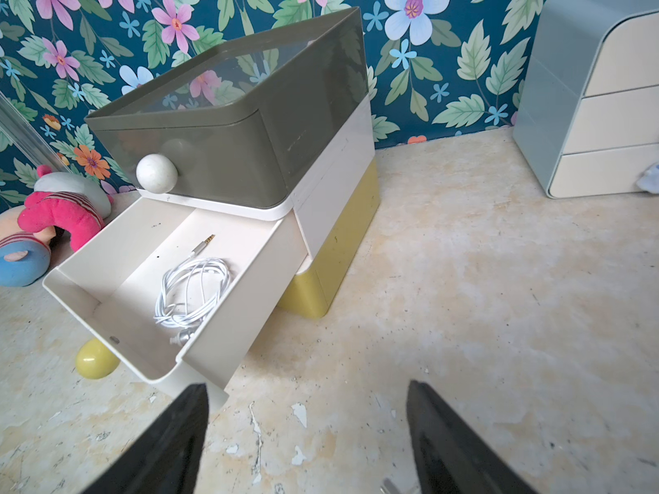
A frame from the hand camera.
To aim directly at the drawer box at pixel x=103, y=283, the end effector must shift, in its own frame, down.
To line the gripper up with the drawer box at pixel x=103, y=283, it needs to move 0.207m left.
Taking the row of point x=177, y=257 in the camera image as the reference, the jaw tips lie below it.
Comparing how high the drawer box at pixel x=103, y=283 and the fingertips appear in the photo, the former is higher.
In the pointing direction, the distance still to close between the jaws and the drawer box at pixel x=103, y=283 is 0.175m.
